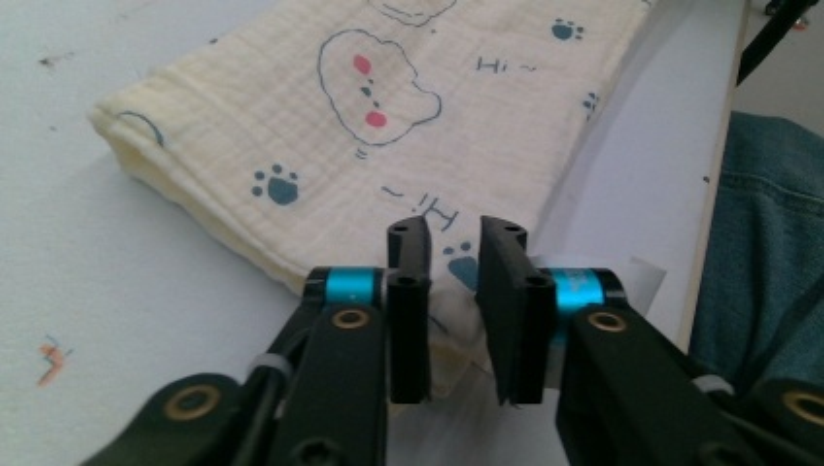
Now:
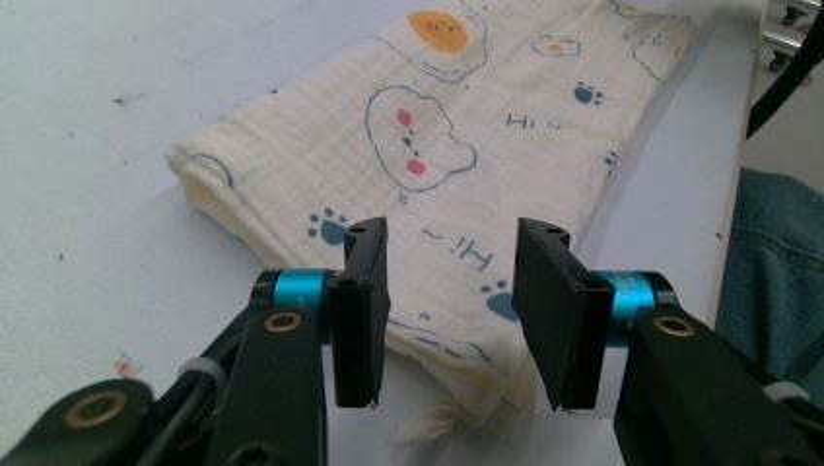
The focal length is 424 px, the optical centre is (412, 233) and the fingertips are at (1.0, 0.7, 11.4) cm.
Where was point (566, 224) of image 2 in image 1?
[538, 176]
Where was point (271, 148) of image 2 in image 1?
[208, 102]
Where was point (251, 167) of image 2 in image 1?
[184, 123]
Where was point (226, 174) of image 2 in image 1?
[155, 131]
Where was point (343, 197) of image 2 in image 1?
[293, 152]
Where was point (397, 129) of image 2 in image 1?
[354, 77]
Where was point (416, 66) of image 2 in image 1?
[375, 8]
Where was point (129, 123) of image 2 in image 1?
[56, 85]
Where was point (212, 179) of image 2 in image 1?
[139, 139]
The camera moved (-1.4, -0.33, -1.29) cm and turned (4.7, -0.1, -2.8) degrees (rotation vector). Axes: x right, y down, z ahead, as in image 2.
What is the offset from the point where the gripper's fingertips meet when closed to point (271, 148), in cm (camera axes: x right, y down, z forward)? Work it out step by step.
Match in image 1: (208, 102)
Lens distortion: small
With the camera's turn undone = (208, 102) rotated by (-4.7, 0.1, 2.8) degrees = (219, 130)
Shift in x = 219 - 271 = -52 px
Pixels from centre = 219 - 412 = -193 px
Depth = (focal length * move right - pixels from centre * move ahead) / shift = (424 * (-1.4) - (-193) * (-1.29)) / (-52) = (-593.6 - 248.97) / (-52) = -842.57 / (-52) = 16.2 cm
Right of the camera = (x - centre x) * depth / focal length = (271 - 412) * 16.2 / 424 = -5.4 cm
Down from the camera = (y - centre y) * depth / focal length = (148 - 233) * 16.2 / 424 = -3.2 cm
Offset = (right, down, depth) - fingertips = (-5.4, -3.2, 16.2) - (1.0, 0.7, 11.4) = (-6.4, -3.9, 4.8) cm
Would the fingertips close on that exact spot? no
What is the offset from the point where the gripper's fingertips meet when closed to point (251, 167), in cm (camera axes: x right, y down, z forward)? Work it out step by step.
Match in image 1: (184, 123)
Lens distortion: small
With the camera's turn undone = (184, 123) rotated by (-4.7, 0.1, 2.8) degrees = (194, 149)
Shift in x = 194 - 251 = -57 px
Pixels from centre = 194 - 412 = -218 px
Depth = (focal length * move right - pixels from centre * move ahead) / shift = (424 * (-1.4) - (-218) * (-1.29)) / (-57) = (-593.6 - 281.22) / (-57) = -874.82 / (-57) = 15.3 cm
Right of the camera = (x - centre x) * depth / focal length = (251 - 412) * 15.3 / 424 = -5.8 cm
Down from the camera = (y - centre y) * depth / focal length = (167 - 233) * 15.3 / 424 = -2.4 cm
Offset = (right, down, depth) - fingertips = (-5.8, -2.4, 15.3) - (1.0, 0.7, 11.4) = (-6.8, -3.1, 3.9) cm
Would the fingertips close on that exact spot? no
